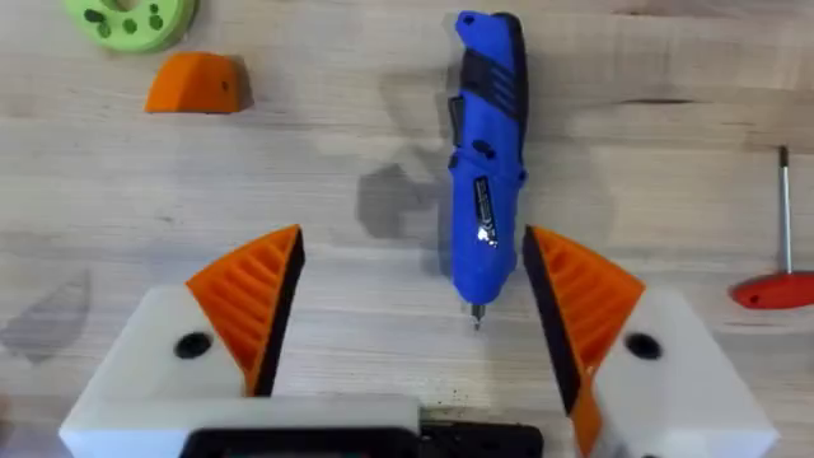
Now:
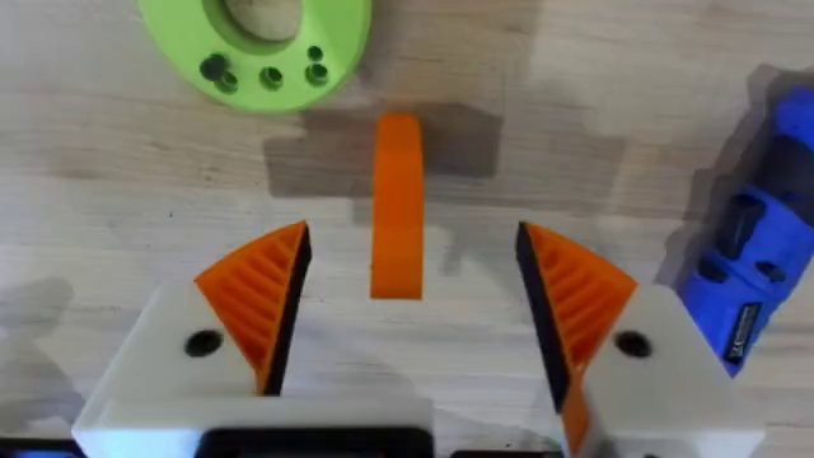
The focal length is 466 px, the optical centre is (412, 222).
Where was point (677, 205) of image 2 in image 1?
[431, 125]
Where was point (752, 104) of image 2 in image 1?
[452, 40]
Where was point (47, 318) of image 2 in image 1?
out of view
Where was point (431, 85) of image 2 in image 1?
[239, 39]
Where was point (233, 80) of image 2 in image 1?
[107, 28]
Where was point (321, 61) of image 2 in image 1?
[157, 13]
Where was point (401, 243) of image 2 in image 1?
[168, 82]
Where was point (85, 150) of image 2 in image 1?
[27, 95]
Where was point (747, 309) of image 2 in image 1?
[479, 184]
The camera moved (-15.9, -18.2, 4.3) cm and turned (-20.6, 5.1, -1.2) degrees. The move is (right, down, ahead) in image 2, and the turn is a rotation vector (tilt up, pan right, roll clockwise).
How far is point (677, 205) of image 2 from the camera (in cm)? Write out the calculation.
Same point in image 1: (431, 125)
Lens distortion: small
Corrected for the turn = (431, 125) rotated by (20.6, -5.1, 1.2) degrees = (393, -73)
Shift in x = 393 - 677 = -284 px
Pixels from centre = 393 - 412 = -19 px
Depth = (focal length * move right - pixels from centre * move ahead) / shift = (466 * (-15.9) - (-19) * 4.3) / (-284) = (-7409.4 - (-81.7)) / (-284) = -7327.7 / (-284) = 25.8 cm
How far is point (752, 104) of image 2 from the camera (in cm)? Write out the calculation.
Same point in image 1: (452, 40)
Lens distortion: small
Corrected for the turn = (452, 40) rotated by (20.6, -5.1, 1.2) degrees = (422, -194)
Shift in x = 422 - 752 = -330 px
Pixels from centre = 422 - 412 = 10 px
Depth = (focal length * move right - pixels from centre * move ahead) / shift = (466 * (-15.9) - 10 * 4.3) / (-330) = (-7409.4 - 43) / (-330) = -7452.4 / (-330) = 22.6 cm
